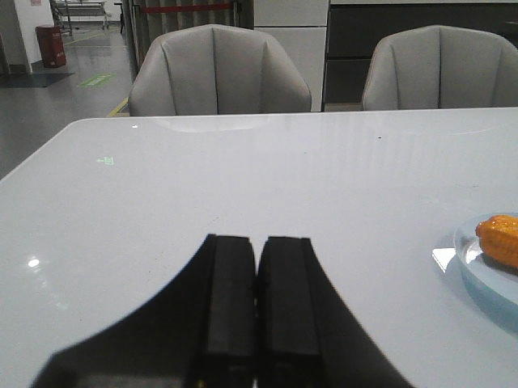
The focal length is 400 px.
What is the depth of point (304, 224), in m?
0.48
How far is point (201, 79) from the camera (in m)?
1.15
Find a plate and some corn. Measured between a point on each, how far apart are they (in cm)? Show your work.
Plate: at (494, 280), depth: about 38.2 cm
Corn: at (497, 234), depth: about 39.0 cm
Difference across the image: about 4.4 cm
Depth difference = 39.0 - 38.2 = 0.8 cm
Total distance = sqrt(difference across the image^2 + depth difference^2) = sqrt(4.4^2 + 0.8^2) = 4.5 cm
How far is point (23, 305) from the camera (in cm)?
35.7
